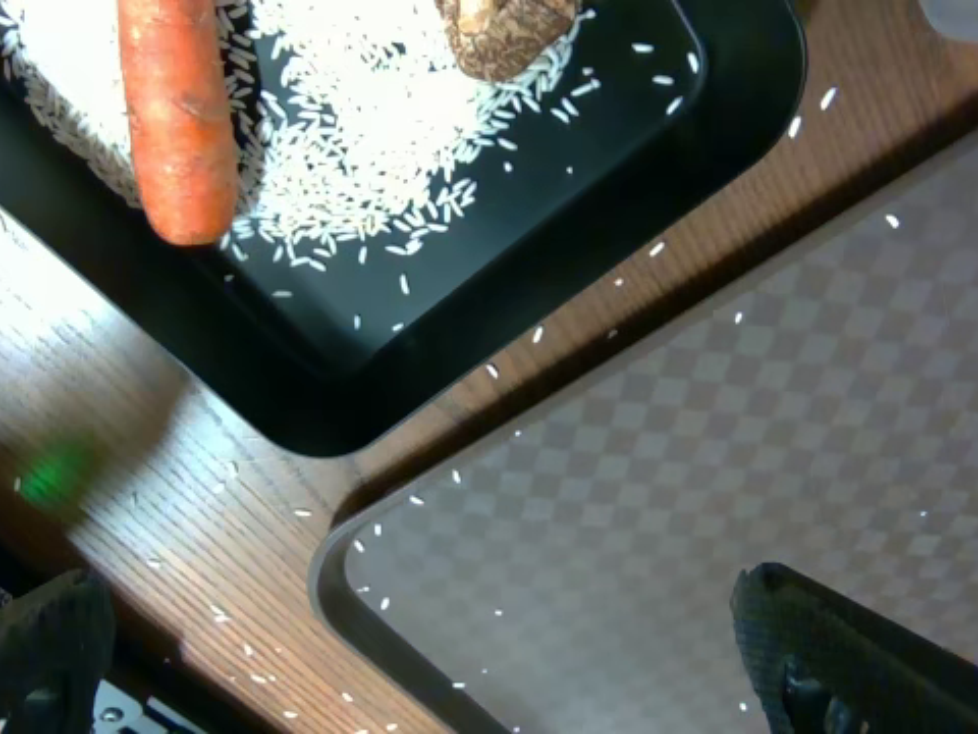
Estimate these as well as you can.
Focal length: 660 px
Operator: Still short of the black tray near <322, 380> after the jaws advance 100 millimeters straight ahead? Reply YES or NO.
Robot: YES
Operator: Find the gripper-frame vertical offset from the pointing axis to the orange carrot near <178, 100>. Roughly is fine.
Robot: up 6 centimeters
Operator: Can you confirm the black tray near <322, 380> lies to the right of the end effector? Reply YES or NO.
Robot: NO
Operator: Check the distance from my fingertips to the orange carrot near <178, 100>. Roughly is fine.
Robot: 15 centimeters
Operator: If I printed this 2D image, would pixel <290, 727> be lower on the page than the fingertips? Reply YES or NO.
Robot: YES
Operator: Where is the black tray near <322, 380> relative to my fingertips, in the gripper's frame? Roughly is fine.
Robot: left 4 centimeters; down 4 centimeters; forward 14 centimeters
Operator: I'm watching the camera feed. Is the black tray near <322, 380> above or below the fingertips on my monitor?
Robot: above
